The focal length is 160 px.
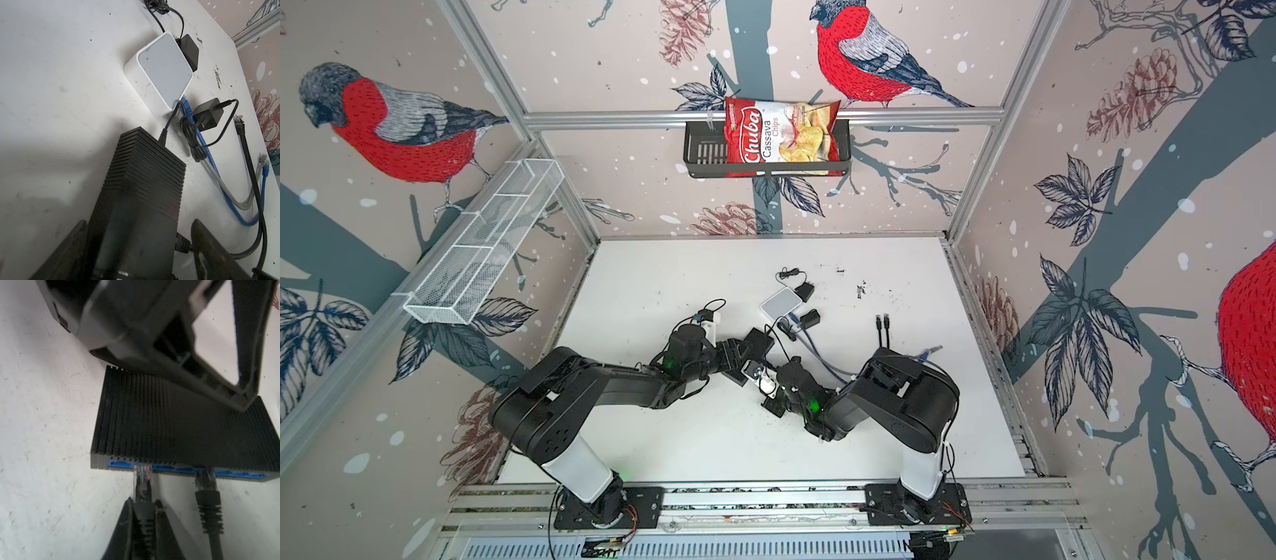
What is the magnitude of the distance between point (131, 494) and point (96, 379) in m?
0.10

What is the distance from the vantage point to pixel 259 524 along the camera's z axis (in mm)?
114

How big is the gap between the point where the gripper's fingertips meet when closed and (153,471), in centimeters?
2.4

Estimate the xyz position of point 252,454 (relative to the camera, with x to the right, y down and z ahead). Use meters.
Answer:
(0.079, 0.023, 0.110)

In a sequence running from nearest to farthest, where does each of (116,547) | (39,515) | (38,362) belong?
1. (116,547)
2. (39,515)
3. (38,362)

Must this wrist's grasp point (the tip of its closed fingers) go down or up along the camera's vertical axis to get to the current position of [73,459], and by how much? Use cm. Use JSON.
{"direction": "up", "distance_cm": 2.4}

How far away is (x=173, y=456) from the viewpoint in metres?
0.10

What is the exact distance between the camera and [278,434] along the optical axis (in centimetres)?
16.3

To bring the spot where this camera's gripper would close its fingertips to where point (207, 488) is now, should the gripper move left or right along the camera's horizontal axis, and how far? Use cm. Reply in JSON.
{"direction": "right", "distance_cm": 4.2}

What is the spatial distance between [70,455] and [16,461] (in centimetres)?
3.1

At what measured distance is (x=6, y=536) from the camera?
8.4 cm

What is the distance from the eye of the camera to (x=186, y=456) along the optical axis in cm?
10.0

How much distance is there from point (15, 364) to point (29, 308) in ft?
0.27

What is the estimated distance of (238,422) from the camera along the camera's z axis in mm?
122

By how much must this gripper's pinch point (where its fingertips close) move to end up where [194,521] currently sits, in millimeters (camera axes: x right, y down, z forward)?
(36, 14, 10)

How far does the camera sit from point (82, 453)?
11.1 centimetres

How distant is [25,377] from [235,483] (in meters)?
0.19

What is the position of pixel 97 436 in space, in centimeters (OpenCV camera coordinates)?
(-2.6, 0.9, 9.7)

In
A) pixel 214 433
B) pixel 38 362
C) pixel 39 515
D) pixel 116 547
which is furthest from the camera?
pixel 38 362

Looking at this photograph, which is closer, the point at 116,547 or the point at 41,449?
the point at 116,547

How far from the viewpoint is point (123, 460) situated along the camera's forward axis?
0.10 metres

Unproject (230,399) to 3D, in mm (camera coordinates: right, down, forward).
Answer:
(43, -9, 74)

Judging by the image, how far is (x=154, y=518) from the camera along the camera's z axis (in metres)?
0.08

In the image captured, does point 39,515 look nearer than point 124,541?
No

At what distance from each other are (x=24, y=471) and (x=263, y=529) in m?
0.17

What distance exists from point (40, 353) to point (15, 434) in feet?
0.25
